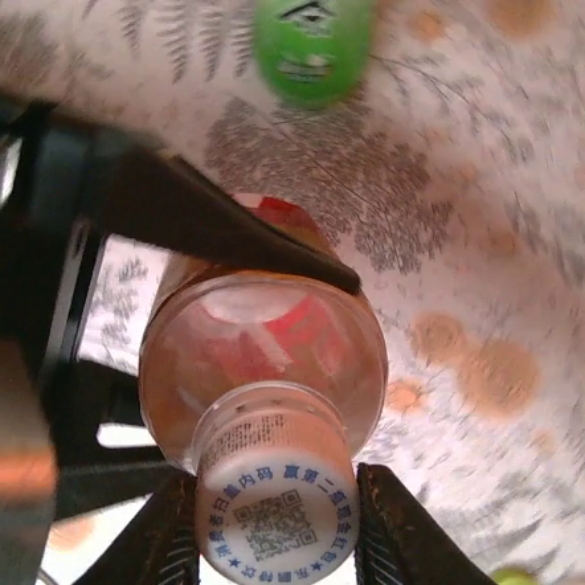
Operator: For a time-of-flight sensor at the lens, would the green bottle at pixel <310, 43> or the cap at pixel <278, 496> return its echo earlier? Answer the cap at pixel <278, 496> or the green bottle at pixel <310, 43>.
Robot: the cap
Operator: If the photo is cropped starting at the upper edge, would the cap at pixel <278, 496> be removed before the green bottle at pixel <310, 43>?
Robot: no
